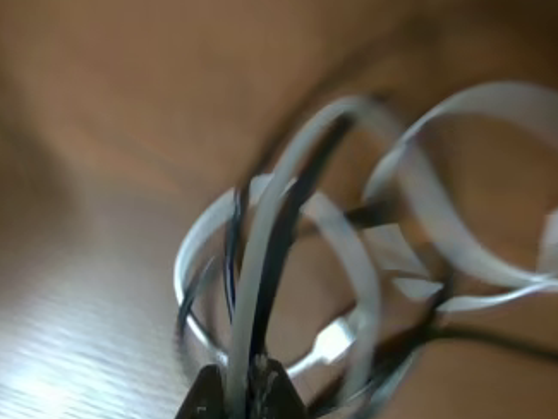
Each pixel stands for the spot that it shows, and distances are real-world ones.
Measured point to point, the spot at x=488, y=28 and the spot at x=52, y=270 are 10.1 inches apart.
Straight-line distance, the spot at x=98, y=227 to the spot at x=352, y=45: 6.3 inches.
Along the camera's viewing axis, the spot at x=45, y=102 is 10.9 inches out.
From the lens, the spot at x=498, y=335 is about 11.8 inches away.
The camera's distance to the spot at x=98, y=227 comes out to 11.0 inches.
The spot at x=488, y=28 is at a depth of 11.7 inches.
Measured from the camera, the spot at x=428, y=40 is 11.6 inches away.
